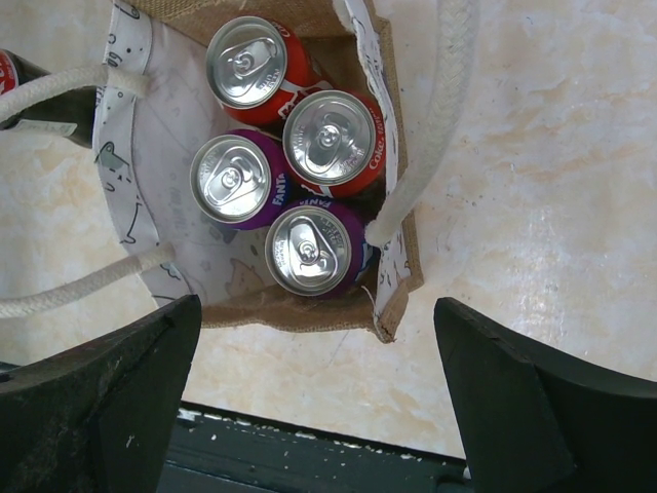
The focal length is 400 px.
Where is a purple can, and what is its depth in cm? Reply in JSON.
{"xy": [240, 180], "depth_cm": 24.6}
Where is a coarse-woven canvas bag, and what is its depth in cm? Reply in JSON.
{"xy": [149, 136], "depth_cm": 27.0}
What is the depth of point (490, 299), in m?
0.325
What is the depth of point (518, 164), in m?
0.310
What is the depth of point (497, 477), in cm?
9.7
